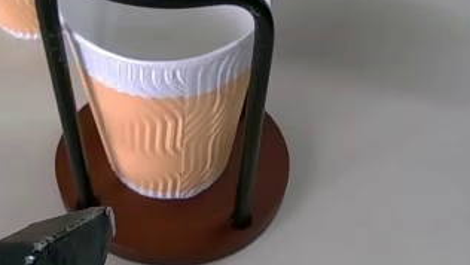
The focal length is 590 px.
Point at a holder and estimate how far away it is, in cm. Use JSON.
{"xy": [192, 231], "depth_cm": 24.5}
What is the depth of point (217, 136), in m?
0.225
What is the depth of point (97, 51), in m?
0.179
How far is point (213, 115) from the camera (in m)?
0.210
